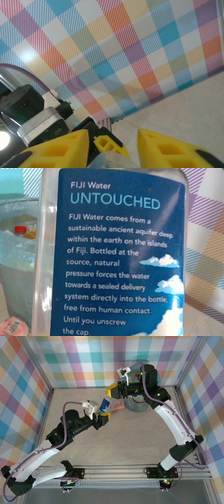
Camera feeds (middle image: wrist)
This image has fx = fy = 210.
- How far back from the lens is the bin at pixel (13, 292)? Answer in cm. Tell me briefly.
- From the viewpoint of this photo, the bin at pixel (13, 292) is 45.6 cm away.
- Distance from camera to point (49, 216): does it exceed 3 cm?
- yes
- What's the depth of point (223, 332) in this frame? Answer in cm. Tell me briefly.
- In this image, the depth of point (223, 332) is roughly 63.6 cm.
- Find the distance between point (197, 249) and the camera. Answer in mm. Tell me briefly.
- The distance from the camera to point (197, 249) is 725 mm.
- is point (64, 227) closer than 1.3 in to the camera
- no
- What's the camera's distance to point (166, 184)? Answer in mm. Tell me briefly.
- The z-distance from the camera to point (166, 184) is 64 mm.
